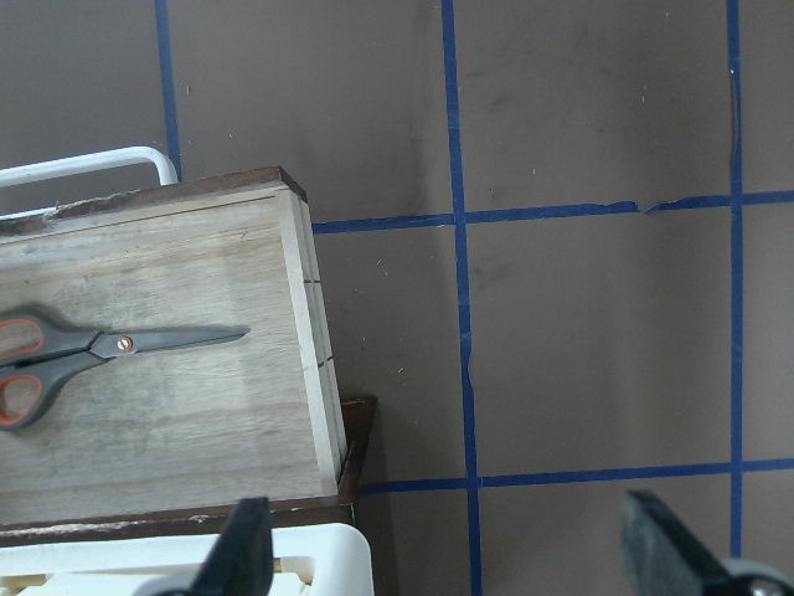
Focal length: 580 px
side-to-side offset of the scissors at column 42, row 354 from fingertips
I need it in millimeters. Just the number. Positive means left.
252
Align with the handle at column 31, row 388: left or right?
left
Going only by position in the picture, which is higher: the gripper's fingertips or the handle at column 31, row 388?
the handle at column 31, row 388
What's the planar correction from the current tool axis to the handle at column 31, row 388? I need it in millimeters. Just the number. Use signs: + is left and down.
(266, 27)
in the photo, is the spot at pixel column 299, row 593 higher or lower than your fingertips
lower
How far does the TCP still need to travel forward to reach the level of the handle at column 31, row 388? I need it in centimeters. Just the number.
22.8
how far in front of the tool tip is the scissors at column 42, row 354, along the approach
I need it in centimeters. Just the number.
22.1
